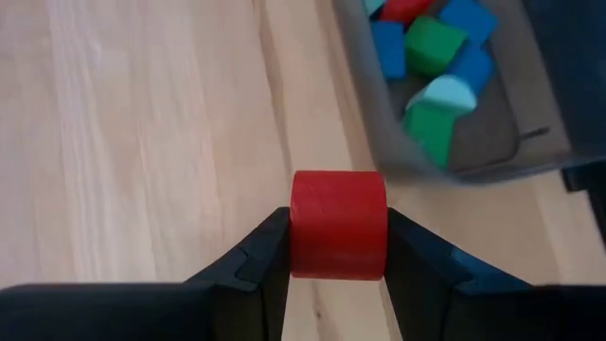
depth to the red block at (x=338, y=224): 0.091m
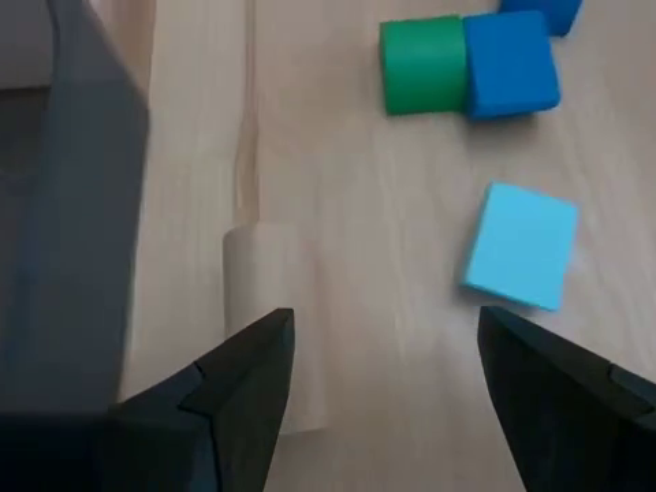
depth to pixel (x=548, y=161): 0.162m
